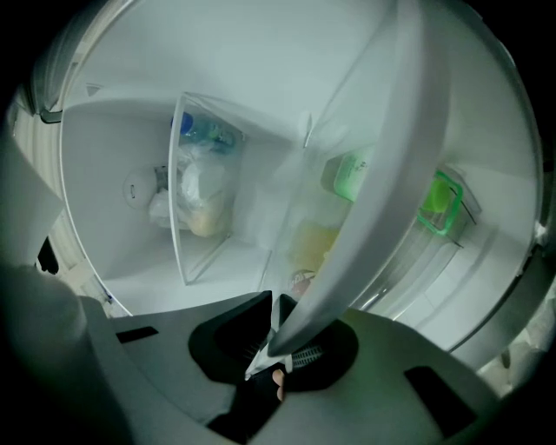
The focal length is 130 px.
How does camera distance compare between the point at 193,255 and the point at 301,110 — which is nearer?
the point at 301,110

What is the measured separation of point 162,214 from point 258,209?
0.32 m

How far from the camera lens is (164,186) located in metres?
0.34

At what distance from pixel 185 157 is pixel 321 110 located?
0.894 feet

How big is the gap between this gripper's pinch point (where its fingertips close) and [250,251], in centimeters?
41.7

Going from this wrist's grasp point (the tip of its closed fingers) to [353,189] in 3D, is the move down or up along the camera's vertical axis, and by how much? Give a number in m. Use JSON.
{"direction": "up", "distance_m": 0.102}

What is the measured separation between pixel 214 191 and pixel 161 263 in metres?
0.28

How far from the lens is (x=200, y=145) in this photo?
23.0cm

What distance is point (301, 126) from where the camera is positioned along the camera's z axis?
0.698 ft

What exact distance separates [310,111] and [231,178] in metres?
0.33

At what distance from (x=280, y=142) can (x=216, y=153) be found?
205 millimetres

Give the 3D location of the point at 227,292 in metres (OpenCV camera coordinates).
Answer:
(-0.139, 0.186, 0.322)

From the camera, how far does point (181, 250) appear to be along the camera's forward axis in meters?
0.25

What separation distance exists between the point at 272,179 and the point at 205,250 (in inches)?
13.53

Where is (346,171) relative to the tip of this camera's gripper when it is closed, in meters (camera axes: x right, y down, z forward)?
(0.108, -0.131, 0.069)

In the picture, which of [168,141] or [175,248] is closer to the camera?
[175,248]

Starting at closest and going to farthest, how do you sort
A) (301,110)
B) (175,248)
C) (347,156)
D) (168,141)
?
(301,110) → (347,156) → (175,248) → (168,141)

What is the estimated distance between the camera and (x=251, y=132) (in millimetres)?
342

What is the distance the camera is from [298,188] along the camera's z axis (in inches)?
17.03

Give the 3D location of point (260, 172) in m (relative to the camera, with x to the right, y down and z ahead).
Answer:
(-0.062, -0.179, 0.437)

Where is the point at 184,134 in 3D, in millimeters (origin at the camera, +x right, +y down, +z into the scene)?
(-185, -179, 198)

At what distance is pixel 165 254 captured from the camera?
13.77 inches

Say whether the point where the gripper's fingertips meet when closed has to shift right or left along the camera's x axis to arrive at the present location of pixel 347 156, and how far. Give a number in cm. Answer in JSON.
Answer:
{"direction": "right", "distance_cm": 11.8}

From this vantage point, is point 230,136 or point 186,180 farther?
point 230,136

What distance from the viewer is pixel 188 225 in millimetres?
345

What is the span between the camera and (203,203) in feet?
1.00

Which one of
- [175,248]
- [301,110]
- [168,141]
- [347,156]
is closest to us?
[301,110]
